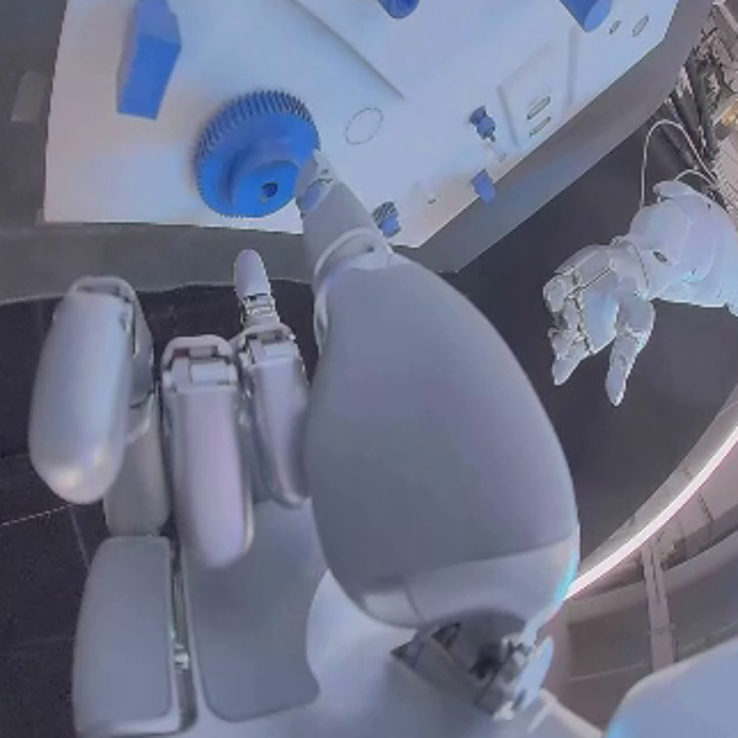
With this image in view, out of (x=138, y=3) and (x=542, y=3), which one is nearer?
(x=138, y=3)

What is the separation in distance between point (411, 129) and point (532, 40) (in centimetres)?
9.8

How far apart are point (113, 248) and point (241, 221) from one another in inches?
3.09

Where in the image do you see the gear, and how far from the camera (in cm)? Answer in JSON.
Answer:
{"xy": [257, 152], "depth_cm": 10.4}

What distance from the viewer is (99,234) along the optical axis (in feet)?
0.356

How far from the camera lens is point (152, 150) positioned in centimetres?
9.1

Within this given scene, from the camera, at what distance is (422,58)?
0.344 feet

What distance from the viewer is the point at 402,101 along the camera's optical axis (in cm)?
14.5

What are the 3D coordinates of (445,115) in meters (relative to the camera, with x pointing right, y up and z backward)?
(0.055, 0.133, -0.174)

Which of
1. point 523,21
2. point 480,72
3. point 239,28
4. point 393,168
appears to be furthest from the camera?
point 393,168

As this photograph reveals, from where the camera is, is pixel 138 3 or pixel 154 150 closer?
pixel 138 3

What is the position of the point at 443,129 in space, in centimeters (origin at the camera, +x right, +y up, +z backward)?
(5.6, 13.3, -18.6)

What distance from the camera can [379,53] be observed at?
9.4 cm

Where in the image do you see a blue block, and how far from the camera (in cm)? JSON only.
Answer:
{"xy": [150, 56], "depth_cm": 4.5}

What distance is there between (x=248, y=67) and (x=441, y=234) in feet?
1.166

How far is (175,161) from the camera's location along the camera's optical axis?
103 millimetres

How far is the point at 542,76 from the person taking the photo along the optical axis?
0.535 feet

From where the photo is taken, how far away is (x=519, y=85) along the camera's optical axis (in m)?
0.163

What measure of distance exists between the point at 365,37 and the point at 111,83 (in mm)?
92
